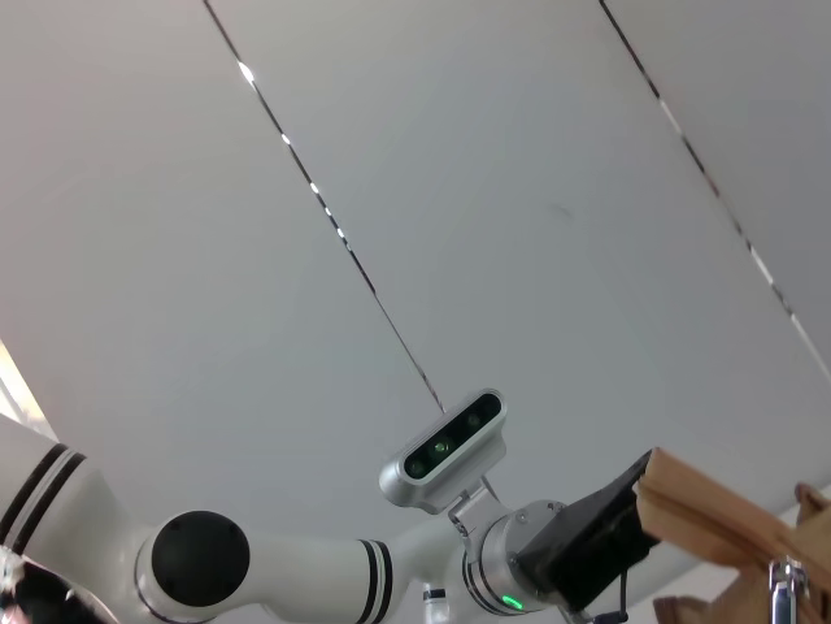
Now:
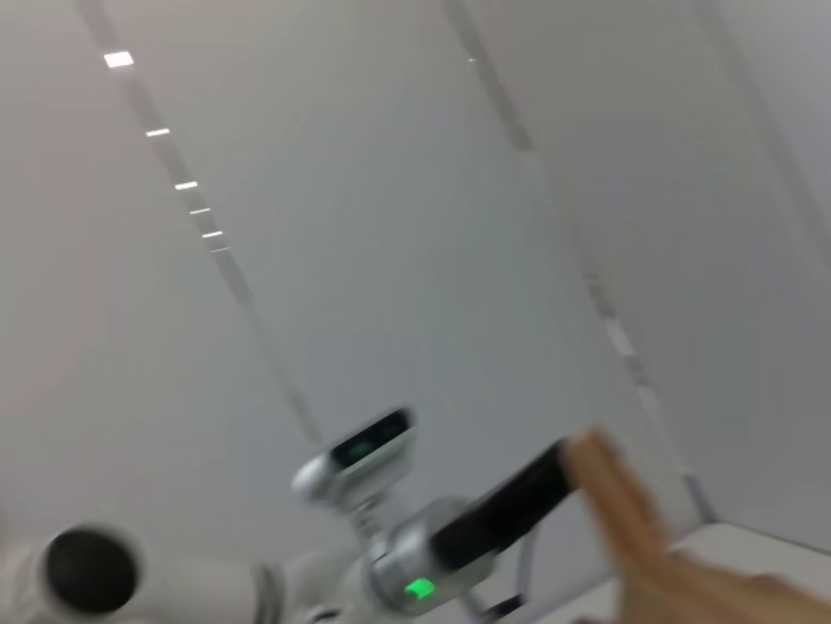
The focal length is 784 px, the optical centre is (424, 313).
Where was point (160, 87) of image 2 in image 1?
[238, 79]
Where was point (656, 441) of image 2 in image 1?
[798, 381]
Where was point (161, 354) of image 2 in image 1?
[270, 341]
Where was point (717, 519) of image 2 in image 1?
out of view
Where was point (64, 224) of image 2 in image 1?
[165, 225]
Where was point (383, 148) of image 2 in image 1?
[464, 107]
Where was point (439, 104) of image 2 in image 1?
[518, 52]
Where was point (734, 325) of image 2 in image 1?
out of view
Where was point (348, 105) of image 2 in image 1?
[424, 68]
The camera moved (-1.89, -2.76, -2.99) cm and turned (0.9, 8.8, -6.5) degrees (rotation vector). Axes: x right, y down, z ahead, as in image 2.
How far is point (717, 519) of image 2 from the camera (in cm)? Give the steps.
Same point in image 1: out of view, so can't triangulate
Depth ≈ 100.2 cm
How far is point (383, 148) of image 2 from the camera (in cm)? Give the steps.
Same point in image 1: (464, 107)
Lens distortion: small
Without the rotation = (464, 107) rotated by (-0.9, -8.8, 6.5) degrees = (366, 119)
Disparity in y = 119 - 148 = -29 px
Pixels from centre = 119 - 313 = -194 px
Depth = (focal length · move down - pixels from centre · move ahead) / disparity = (784 · (-2.76) - (-194) · (-2.99)) / (-29) = (-2163.84 - 580.06) / (-29) = -2743.9 / (-29) = 94.6 cm
